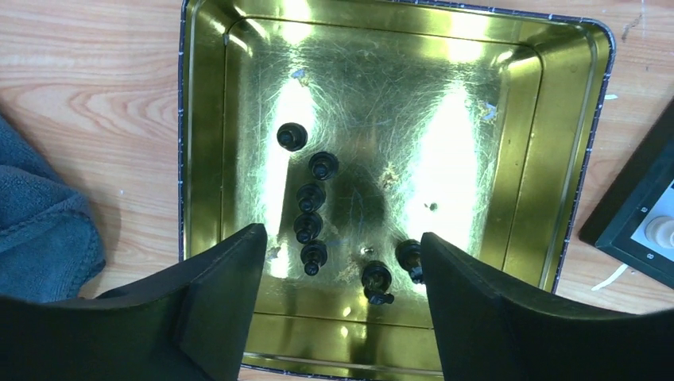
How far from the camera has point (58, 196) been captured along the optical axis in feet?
0.60

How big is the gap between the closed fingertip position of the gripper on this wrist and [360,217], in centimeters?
5.0

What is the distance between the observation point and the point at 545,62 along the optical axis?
0.18 m

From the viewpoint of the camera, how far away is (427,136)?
0.19m

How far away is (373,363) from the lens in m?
0.18

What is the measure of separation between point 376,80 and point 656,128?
0.516 ft

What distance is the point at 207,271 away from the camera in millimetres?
91

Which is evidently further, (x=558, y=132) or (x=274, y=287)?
(x=274, y=287)

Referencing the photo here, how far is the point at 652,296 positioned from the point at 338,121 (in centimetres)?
22.2

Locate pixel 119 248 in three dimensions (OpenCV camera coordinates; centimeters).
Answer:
(-13.7, 3.3, 20.8)

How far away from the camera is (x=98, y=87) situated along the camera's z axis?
18.8cm

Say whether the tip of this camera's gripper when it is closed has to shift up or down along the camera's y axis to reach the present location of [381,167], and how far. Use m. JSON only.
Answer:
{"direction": "up", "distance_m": 0.033}

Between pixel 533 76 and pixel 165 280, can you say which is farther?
pixel 533 76

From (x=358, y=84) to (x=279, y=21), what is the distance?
0.05m

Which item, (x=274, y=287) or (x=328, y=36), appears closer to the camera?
(x=328, y=36)

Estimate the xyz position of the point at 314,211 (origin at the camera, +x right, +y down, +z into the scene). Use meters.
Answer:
(-0.016, 0.010, 0.197)

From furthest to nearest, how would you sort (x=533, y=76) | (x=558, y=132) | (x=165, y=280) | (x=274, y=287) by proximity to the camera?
(x=274, y=287)
(x=533, y=76)
(x=558, y=132)
(x=165, y=280)

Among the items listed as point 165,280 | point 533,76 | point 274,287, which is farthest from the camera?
point 274,287

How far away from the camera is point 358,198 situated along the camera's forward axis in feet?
0.64

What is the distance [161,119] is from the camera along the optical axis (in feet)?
0.63

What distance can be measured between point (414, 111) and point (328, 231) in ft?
0.27

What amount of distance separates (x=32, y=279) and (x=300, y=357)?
15.3 centimetres

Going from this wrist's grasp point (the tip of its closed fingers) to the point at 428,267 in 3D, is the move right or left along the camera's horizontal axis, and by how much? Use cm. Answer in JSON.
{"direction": "right", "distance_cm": 3.3}

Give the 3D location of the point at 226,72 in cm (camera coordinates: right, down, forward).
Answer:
(-6.2, -6.5, 18.2)

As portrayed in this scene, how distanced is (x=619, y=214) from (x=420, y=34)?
0.479 feet

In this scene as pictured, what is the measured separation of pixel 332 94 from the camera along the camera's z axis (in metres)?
0.18

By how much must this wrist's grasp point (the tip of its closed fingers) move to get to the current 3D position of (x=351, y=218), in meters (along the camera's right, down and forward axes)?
(0.006, -0.004, 0.049)
